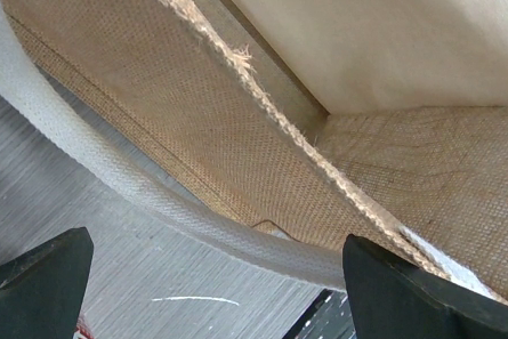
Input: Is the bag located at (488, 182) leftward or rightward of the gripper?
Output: right
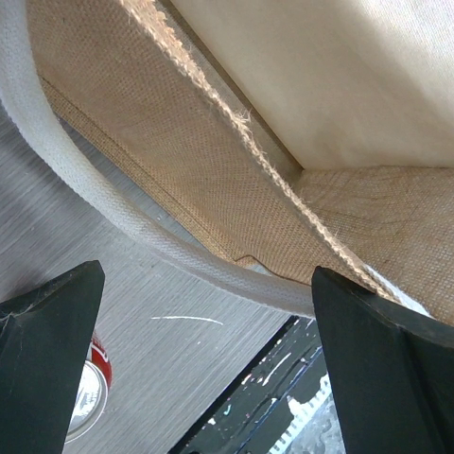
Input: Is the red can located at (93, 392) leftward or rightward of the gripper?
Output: left
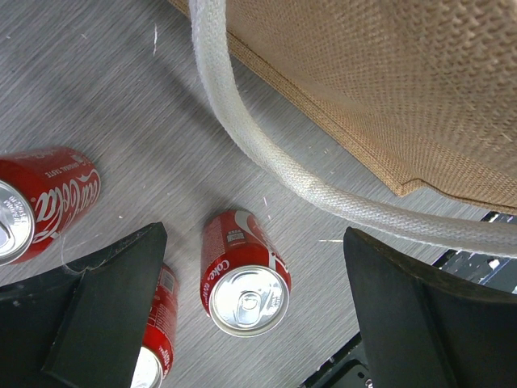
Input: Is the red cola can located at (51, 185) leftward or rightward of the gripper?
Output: left
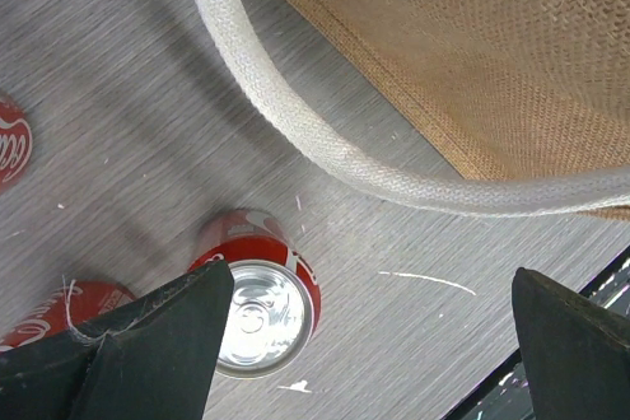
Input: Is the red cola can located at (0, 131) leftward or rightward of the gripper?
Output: left
